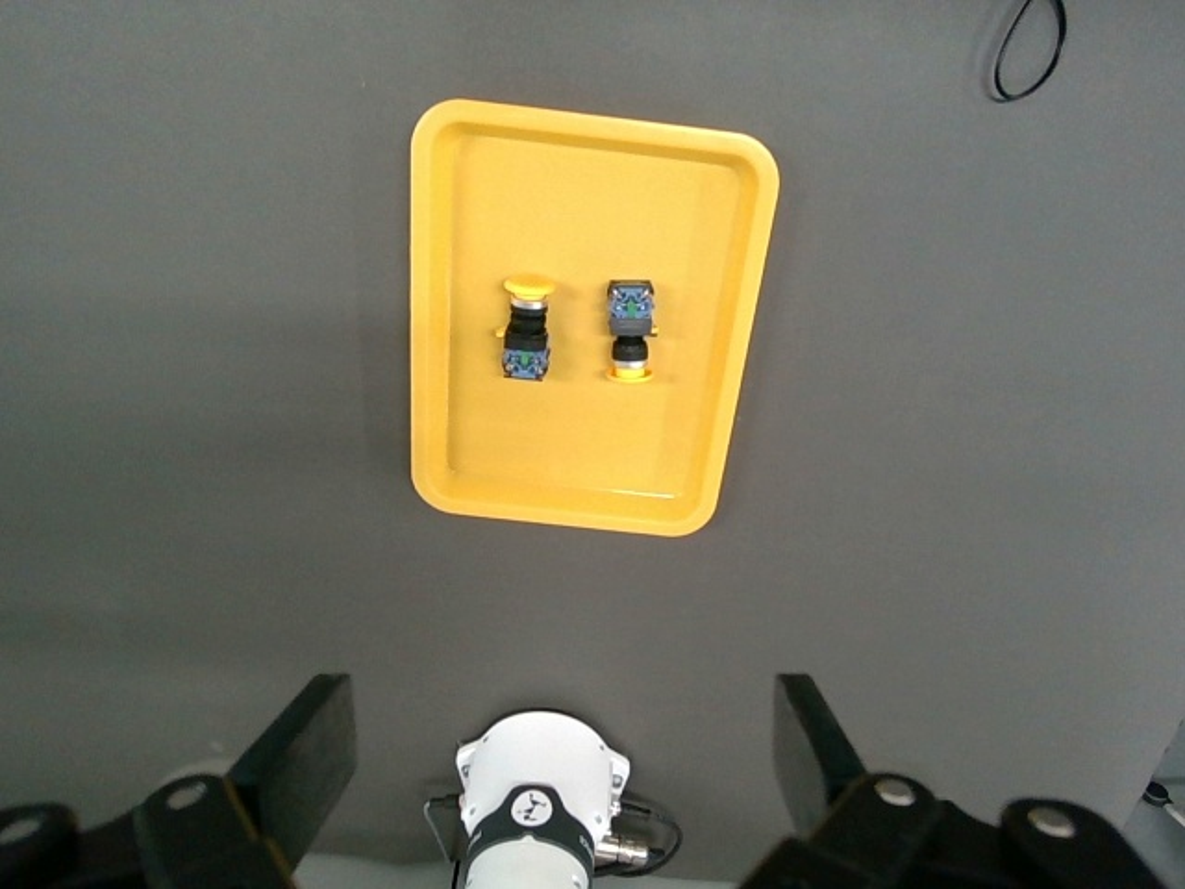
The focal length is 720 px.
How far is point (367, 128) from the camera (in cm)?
53.4
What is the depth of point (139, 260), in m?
0.58
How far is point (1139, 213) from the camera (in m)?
0.54
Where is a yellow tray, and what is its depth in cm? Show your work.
Pixel: (586, 202)
Endpoints: (553, 522), (600, 118)
Size in pixels = √((600 - 553)² + (522 - 118)²) = 407 px
Physical size ≈ 33.2 cm
Distance from the camera = focal length · physical size / size in pixels = 720 · 33.2 / 407 = 58.7 cm
